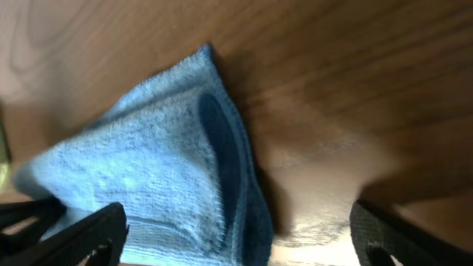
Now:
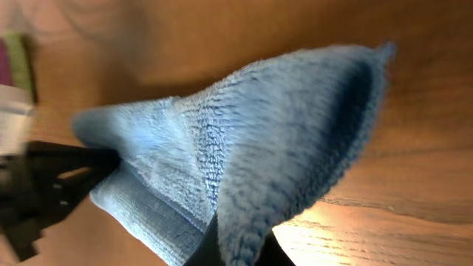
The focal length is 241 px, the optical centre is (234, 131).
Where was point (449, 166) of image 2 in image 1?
[285, 184]
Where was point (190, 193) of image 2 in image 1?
hidden
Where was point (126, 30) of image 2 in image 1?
[51, 84]
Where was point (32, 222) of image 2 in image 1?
moved
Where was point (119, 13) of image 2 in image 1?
[44, 69]
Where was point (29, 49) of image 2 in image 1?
[1, 110]
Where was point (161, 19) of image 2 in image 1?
[69, 70]
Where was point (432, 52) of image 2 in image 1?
[245, 66]
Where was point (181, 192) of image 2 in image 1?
hidden
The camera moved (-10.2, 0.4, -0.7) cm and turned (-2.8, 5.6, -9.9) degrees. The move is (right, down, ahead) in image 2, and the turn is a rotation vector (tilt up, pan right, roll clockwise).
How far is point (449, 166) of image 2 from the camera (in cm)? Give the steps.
Same point in image 1: (285, 184)
Lens distortion: small
Without the rotation = (285, 184) rotated by (2.8, -5.6, 9.9) degrees = (252, 177)
Disparity in x = 252 - 449 = -197 px
Pixels from centre = 252 - 234 = 18 px
Depth = (focal length * move right - pixels from centre * move ahead) / disparity = (241 * (-10.2) - 18 * (-0.7)) / (-197) = (-2458.2 - (-12.6)) / (-197) = -2445.6 / (-197) = 12.4 cm
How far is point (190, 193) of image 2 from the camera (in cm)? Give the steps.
Same point in image 1: hidden, so can't triangulate
Depth by eye: about 20.7 cm
